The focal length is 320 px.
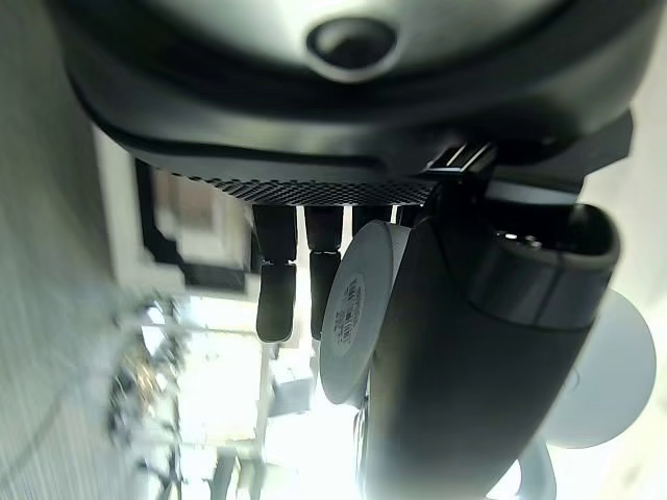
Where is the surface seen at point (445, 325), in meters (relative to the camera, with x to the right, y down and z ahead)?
(0.019, 0.013, 0.063)

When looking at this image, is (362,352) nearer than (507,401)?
No

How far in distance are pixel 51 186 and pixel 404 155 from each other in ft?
4.448

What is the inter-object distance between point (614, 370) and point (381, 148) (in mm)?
106

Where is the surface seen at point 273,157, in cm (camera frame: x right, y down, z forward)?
(-1.4, -2.0, 5.9)

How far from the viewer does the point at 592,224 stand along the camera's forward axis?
61mm

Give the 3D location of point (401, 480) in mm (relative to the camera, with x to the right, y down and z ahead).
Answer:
(13, 52, 75)

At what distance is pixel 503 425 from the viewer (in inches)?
2.69

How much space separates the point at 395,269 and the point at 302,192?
0.131 feet

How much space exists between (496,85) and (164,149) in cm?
5.9

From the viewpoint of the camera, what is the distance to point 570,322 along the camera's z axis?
5.9 cm

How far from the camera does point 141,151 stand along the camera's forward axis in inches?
2.39

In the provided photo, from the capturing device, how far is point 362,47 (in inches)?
1.79

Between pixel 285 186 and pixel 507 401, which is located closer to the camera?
pixel 507 401

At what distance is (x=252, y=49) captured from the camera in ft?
0.153

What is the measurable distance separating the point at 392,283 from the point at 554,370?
0.041 m

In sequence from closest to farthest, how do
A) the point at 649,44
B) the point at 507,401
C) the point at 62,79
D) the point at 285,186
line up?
the point at 649,44, the point at 507,401, the point at 285,186, the point at 62,79

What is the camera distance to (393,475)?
0.251 feet

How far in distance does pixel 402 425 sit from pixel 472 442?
0.015 meters

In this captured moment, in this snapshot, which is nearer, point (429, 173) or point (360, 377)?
point (429, 173)

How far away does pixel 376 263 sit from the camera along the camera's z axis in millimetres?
105

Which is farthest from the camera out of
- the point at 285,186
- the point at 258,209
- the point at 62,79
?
the point at 62,79

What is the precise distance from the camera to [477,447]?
2.77 inches
